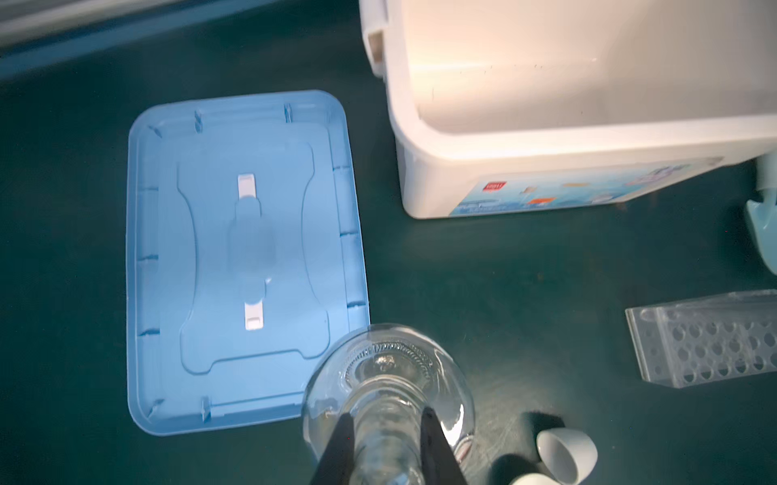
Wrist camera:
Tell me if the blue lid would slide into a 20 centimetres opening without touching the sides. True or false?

False

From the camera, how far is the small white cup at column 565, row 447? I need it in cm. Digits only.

25.0

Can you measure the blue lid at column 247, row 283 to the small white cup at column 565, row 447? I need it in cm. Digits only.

34.2

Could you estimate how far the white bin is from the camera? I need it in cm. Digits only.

32.9

